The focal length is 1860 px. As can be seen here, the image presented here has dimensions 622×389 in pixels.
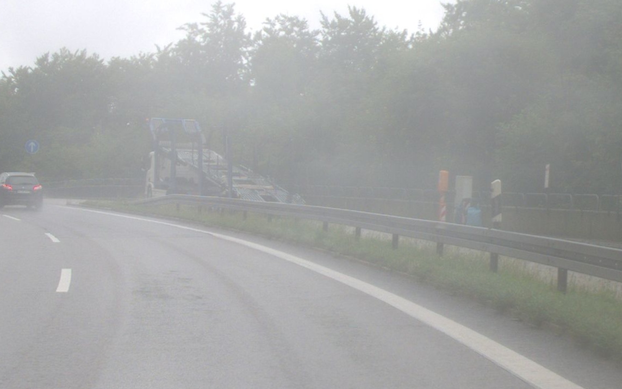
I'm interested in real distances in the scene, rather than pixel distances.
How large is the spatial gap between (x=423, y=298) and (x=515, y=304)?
2.38 m

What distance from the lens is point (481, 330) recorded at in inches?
728

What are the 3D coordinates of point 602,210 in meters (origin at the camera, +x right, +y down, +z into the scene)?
(7.36, 0.40, 46.94)

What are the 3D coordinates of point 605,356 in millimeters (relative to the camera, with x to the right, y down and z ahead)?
(2497, 1363, 15758)

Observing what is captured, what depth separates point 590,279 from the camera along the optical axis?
20820 mm

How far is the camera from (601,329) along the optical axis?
1612 cm

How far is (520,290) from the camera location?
20.9 m

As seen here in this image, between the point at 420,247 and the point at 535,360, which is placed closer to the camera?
the point at 535,360

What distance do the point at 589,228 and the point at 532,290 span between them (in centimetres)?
2781

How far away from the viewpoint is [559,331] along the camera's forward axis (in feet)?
59.9

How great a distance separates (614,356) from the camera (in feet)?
51.4

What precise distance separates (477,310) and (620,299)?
226cm

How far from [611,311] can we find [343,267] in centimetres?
1280

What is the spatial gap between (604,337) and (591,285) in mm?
4858

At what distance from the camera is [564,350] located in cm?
1612

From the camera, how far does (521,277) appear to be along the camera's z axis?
2338 cm

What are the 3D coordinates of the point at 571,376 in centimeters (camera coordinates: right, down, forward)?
(201, 139, 1433)

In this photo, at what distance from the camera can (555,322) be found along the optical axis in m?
18.2

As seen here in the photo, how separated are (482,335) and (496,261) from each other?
24.4ft
